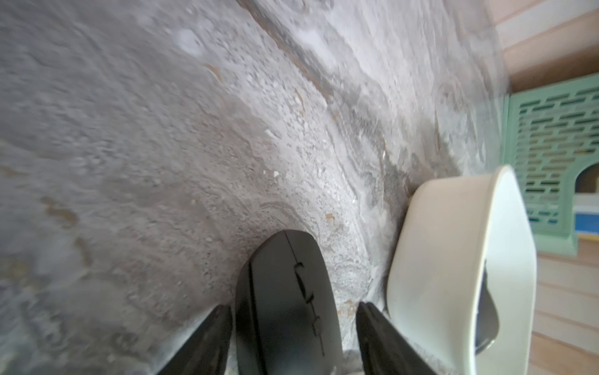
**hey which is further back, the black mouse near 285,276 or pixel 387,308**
pixel 387,308

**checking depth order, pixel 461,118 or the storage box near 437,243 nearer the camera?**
the storage box near 437,243

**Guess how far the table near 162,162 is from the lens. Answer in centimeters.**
8.8 centimeters

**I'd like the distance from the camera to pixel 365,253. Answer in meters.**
0.167 meters

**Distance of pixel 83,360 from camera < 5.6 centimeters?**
no

